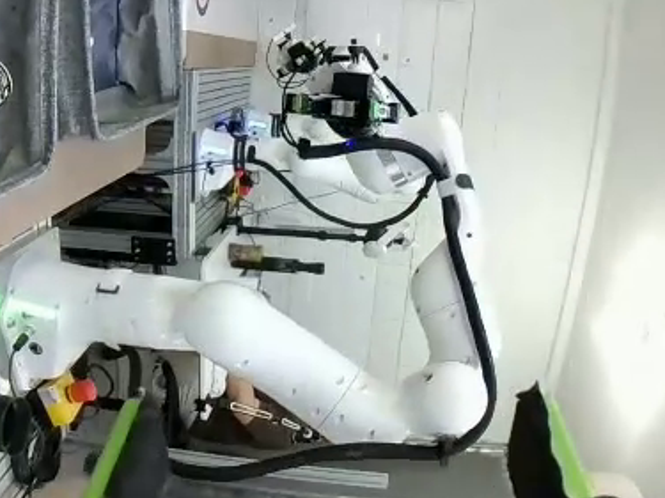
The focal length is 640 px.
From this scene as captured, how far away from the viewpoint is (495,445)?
434.1 centimetres

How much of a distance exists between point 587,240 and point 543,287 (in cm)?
41.6

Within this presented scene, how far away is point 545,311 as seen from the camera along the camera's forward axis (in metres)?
3.941

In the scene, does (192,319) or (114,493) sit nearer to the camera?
(114,493)

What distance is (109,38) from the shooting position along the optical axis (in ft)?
2.714

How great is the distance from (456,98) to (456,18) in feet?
1.496

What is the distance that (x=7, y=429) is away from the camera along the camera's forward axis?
79.4 centimetres

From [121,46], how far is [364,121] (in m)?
0.365

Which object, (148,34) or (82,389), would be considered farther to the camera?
(82,389)

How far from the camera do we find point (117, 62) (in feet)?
2.839

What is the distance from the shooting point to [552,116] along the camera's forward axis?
355.5 cm

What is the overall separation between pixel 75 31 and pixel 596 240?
137.51 inches

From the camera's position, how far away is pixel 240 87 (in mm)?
2668

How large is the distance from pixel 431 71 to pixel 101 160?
9.519 ft

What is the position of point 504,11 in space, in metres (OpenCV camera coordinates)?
(0.980, -1.332, 3.371)

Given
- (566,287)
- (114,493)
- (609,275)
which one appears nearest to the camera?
(114,493)

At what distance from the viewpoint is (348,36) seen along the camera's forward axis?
11.378 feet

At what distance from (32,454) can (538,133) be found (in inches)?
129.84

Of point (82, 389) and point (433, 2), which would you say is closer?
point (82, 389)

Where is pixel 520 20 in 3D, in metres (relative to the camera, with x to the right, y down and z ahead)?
(1.076, -1.288, 3.385)

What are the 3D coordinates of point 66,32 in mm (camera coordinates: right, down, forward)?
(-280, -229, 613)

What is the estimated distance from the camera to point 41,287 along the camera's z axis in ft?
2.890

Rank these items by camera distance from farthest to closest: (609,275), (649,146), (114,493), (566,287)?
(566,287), (609,275), (649,146), (114,493)
